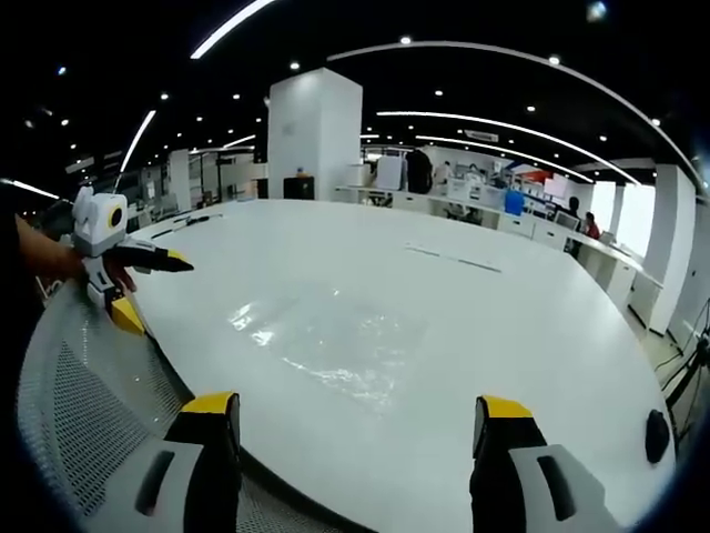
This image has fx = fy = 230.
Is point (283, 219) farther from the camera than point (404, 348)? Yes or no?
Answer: yes
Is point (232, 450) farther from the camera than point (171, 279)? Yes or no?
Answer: no
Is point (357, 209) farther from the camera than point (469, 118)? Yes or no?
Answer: no
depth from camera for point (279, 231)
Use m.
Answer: 0.736 meters
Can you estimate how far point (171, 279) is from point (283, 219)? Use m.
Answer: 0.569 meters
